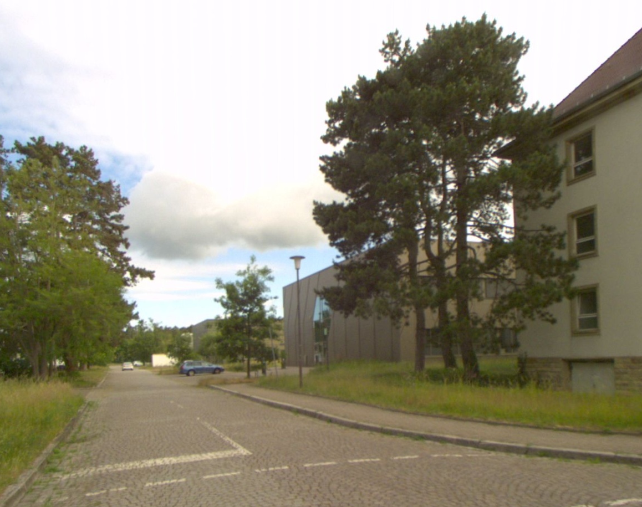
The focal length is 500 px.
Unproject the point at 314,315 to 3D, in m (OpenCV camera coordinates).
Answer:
(-0.85, 6.70, 53.75)

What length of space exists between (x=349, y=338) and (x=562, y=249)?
25962 millimetres

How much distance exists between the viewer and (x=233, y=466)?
23.4 ft

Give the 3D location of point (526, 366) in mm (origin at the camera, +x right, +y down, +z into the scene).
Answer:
(10567, 5883, 25876)

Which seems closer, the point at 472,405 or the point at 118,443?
the point at 118,443

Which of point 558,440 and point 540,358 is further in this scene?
point 540,358

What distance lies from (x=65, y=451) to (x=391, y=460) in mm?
6671

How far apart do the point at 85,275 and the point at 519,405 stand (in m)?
26.7

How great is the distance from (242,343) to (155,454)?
64.9 feet

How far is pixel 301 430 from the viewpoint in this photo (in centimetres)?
1121

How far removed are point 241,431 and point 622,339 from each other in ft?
58.8

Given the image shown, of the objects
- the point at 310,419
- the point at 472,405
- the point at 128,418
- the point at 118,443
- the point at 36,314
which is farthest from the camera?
the point at 36,314

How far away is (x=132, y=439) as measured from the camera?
10.3m

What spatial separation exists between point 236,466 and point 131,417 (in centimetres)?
830

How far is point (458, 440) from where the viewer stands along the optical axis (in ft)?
30.0

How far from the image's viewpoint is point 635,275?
21.3m

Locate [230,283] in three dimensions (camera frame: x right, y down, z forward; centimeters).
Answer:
(-590, 206, 3252)

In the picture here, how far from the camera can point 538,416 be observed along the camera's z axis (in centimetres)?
1019

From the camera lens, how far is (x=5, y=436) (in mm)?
8030

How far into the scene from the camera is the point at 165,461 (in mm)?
7745

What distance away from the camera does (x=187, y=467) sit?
7.21 metres

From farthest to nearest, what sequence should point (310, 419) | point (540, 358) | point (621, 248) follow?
point (540, 358) → point (621, 248) → point (310, 419)

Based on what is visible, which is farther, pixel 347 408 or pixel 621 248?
pixel 621 248
